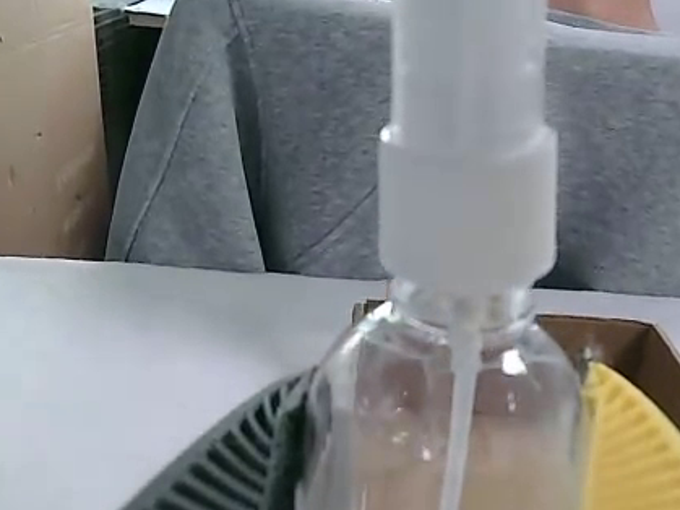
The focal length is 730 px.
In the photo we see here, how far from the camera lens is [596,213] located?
1.891ft

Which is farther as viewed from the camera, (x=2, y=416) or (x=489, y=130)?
(x=2, y=416)

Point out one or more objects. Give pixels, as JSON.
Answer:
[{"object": "clear plastic bottle", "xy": [435, 488]}]

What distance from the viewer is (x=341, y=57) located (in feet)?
1.715

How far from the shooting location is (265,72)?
1.768 feet

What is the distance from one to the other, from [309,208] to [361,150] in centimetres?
6.7

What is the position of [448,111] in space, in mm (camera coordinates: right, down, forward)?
(12, -17, 83)

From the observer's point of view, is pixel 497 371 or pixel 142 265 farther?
pixel 142 265

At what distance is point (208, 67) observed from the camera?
541mm

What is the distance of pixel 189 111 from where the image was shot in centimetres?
55.9

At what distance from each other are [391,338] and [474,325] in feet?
0.039

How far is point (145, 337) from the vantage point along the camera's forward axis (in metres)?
0.484

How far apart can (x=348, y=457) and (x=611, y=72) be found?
1.602 ft

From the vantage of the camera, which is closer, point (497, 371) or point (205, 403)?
point (497, 371)

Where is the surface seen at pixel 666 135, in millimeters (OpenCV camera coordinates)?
(248, -91, 536)

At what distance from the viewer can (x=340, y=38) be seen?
0.519m

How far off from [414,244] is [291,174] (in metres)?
0.497

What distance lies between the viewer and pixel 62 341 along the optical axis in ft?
1.569
